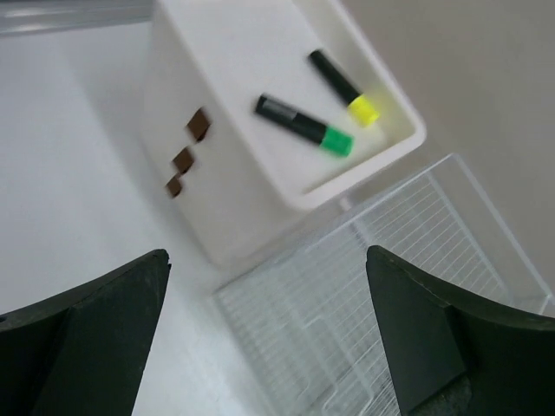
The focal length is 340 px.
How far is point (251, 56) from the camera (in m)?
0.359
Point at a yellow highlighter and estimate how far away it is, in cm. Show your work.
Pixel: (359, 106)
Edges: (314, 52), (373, 122)
Apparent size = sqrt((373 - 314)^2 + (122 - 52)^2) = 92 px
Physical size ≈ 10.5 cm
Distance = focal length * physical size / apparent size = 340 * 10.5 / 92 = 38.8 cm
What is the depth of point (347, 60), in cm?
38.9
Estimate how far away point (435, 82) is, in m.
0.472
